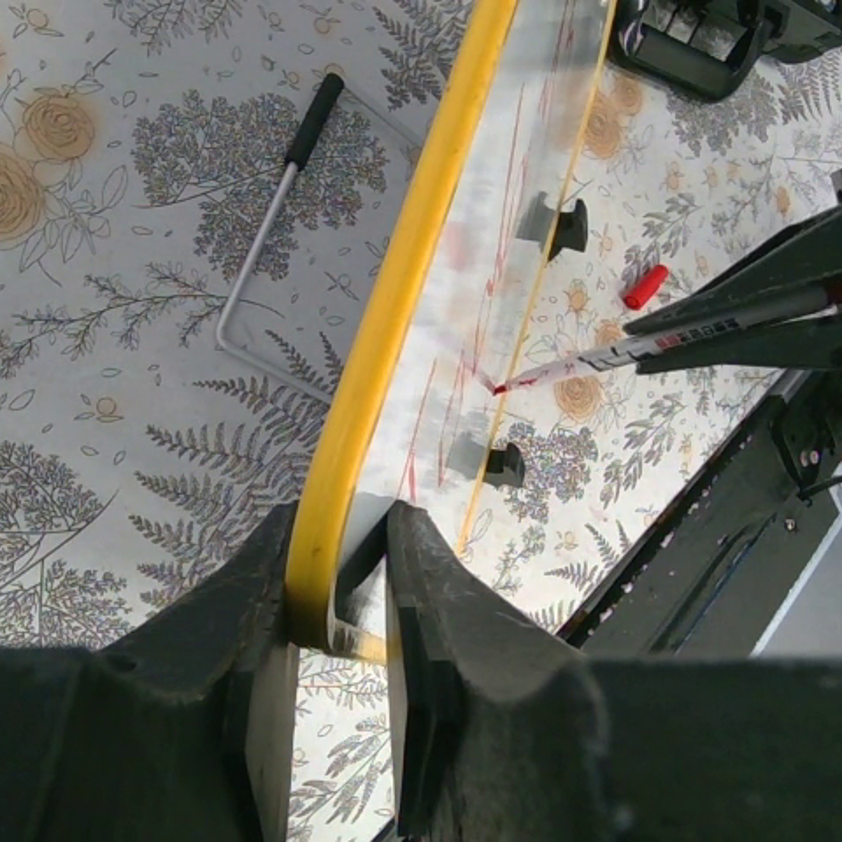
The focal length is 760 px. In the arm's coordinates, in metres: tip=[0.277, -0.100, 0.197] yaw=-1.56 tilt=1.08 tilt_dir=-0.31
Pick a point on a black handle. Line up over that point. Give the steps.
Black handle: pixel (330, 86)
Spot straight below the gripper: (122, 517)
Error right in the picture ≈ 0.088 m
Error up in the picture ≈ 0.210 m
Picture right, in the arm's axes = (cos(yaw), sin(yaw)) = (cos(-1.56), sin(-1.56)) = (0.011, -1.000)
Picture up, in the arm's axes = (-sin(yaw), cos(yaw)) = (1.000, 0.011)
Move = error right × picture right + error up × picture up = 0.088 × (0.011, -1.000) + 0.210 × (1.000, 0.011) = (0.211, -0.086) m
Target = tip + move = (0.277, -0.100) + (0.211, -0.086) = (0.488, -0.186) m
Length of the move = √(0.211² + (-0.086)²) = 0.228 m
Lined up before the move (within 0.02 m)? 0.228 ≥ 0.02, so no
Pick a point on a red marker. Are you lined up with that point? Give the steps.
Red marker: pixel (651, 281)
Spot straight below the gripper: (122, 517)
Error right in the picture ≈ 0.328 m
Error up in the picture ≈ 0.153 m
Picture right, in the arm's axes = (cos(yaw), sin(yaw)) = (cos(-1.56), sin(-1.56)) = (0.011, -1.000)
Picture up, in the arm's axes = (-sin(yaw), cos(yaw)) = (1.000, 0.011)
Move = error right × picture right + error up × picture up = 0.328 × (0.011, -1.000) + 0.153 × (1.000, 0.011) = (0.157, -0.326) m
Target = tip + move = (0.277, -0.100) + (0.157, -0.326) = (0.434, -0.426) m
Length of the move = √(0.157² + (-0.326)²) = 0.362 m
Lined up (within 0.02 m)? 0.362 ≥ 0.02, so no
